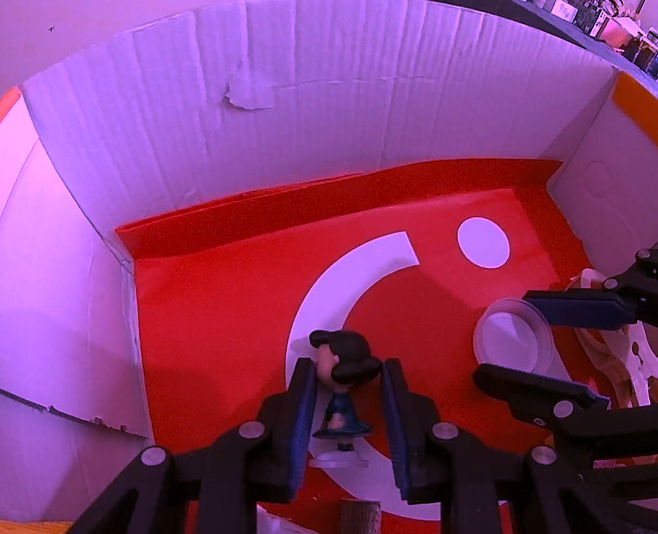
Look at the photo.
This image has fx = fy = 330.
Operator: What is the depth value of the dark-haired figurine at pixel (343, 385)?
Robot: 110 millimeters
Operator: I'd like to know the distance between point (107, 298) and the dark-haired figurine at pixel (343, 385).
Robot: 101 millimeters
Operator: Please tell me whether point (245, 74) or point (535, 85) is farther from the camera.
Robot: point (535, 85)
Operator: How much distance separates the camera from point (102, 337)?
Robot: 102 millimeters
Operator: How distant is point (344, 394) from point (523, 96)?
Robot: 157 millimeters
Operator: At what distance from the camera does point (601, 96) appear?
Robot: 123 millimeters
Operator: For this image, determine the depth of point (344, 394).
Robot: 111 millimeters
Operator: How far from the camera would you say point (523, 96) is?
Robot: 125 millimeters
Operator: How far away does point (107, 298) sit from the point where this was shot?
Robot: 114 millimeters
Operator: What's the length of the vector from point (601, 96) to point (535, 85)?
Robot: 58 millimeters
